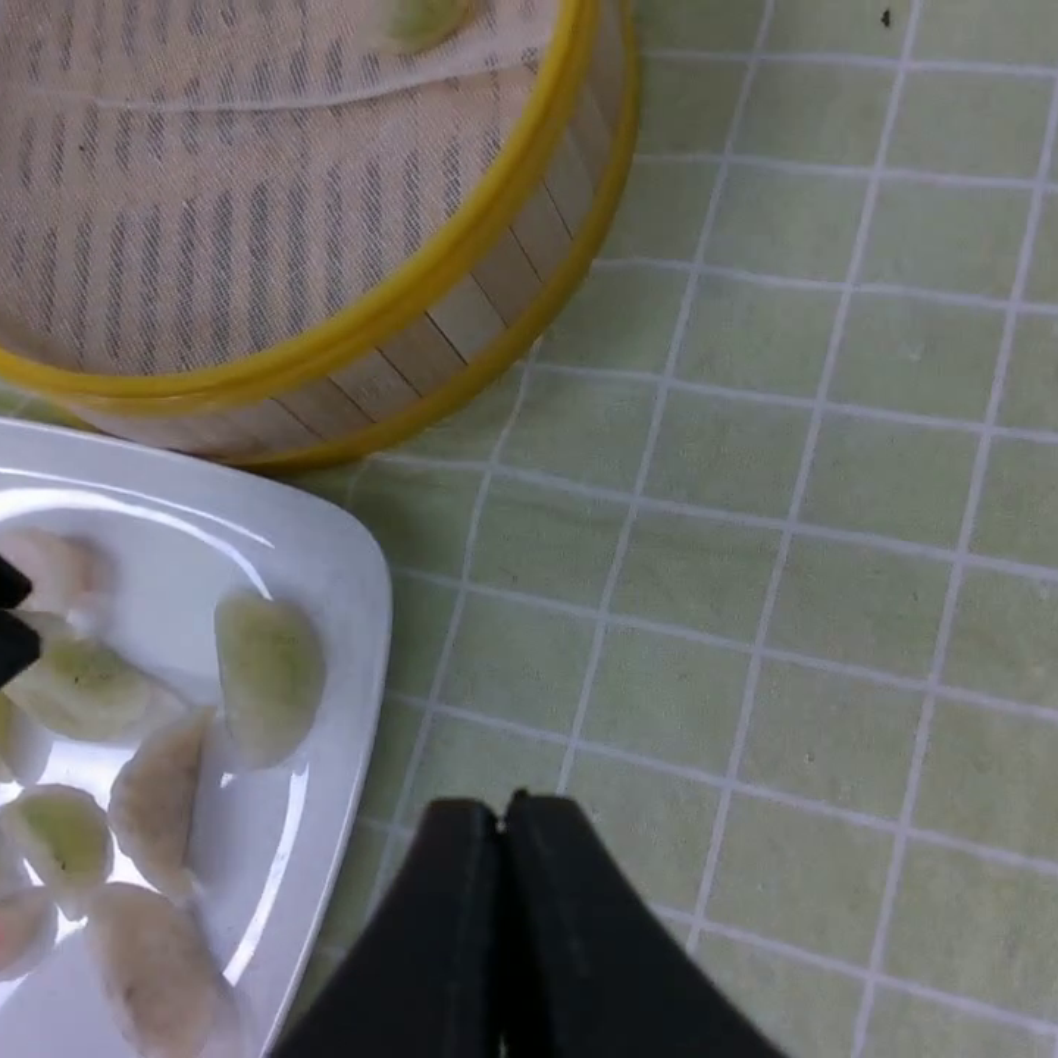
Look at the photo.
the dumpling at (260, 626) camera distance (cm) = 42.8
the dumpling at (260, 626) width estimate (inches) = 1.3
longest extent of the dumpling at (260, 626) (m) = 0.052
